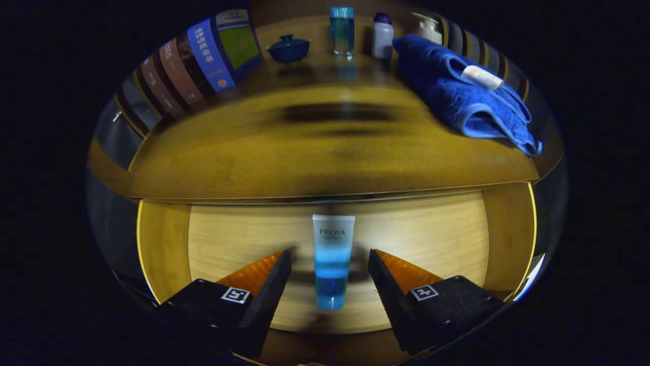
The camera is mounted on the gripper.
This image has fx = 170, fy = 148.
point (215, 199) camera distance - 8.3 centimeters
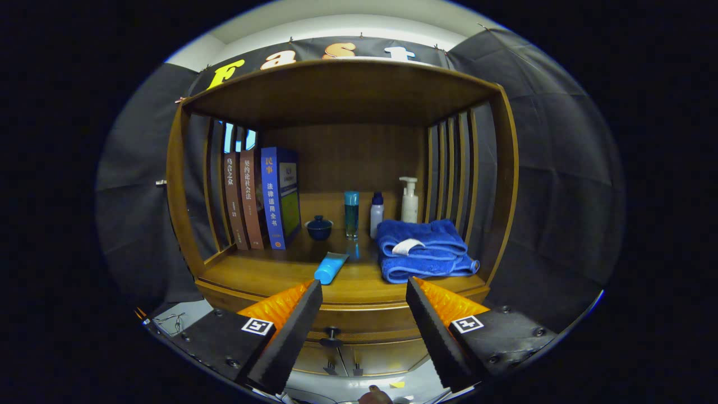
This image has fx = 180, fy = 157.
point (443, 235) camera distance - 31.7 centimeters
